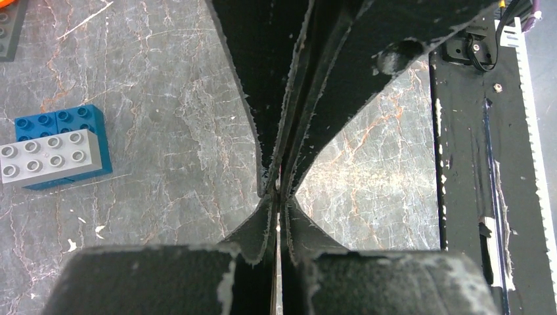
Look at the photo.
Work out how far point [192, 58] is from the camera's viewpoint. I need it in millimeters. approx. 304 mm
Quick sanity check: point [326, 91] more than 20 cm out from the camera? nope
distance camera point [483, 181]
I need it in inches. approx. 12.2 in
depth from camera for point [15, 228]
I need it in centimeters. approx. 24.6 cm
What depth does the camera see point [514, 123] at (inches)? approx. 13.0 in
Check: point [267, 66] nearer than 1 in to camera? nope
